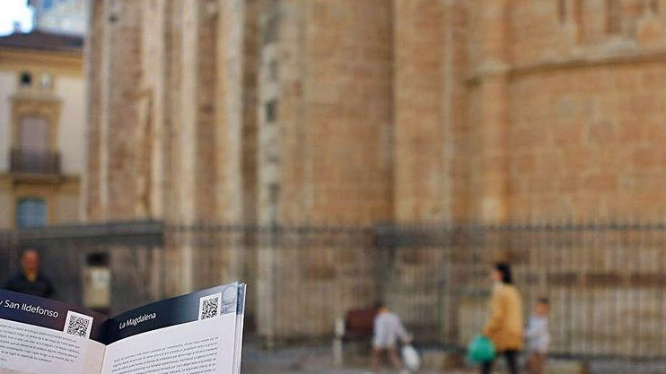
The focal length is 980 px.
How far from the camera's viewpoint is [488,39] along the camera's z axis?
620 inches

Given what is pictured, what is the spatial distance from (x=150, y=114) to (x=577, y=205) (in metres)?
17.7

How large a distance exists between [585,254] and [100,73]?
2383 centimetres

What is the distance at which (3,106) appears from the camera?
4541 cm

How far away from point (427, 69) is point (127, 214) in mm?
17567

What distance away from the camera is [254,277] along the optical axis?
2024 centimetres

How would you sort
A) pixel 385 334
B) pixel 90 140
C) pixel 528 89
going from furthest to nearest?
1. pixel 90 140
2. pixel 528 89
3. pixel 385 334

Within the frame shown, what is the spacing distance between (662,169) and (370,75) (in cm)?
601

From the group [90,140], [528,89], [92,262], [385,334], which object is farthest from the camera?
[90,140]

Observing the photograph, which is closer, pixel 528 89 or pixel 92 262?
pixel 528 89

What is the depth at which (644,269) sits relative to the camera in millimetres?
14148

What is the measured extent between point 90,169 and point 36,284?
2471cm

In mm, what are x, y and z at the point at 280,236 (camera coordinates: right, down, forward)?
(-917, 869, 17316)

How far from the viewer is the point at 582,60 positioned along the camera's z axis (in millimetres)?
14772

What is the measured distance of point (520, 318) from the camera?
37.2ft

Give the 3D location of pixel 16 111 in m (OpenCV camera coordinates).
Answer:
(-14.20, -3.39, 45.36)

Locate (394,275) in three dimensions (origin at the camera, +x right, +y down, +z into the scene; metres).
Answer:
(1.04, 1.50, 16.45)

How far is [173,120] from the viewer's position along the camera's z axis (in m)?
26.6

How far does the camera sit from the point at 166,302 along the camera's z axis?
1.84 meters

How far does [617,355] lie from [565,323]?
904mm

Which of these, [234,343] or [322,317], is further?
[322,317]

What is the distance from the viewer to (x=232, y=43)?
2035cm

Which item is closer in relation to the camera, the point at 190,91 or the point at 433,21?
the point at 433,21
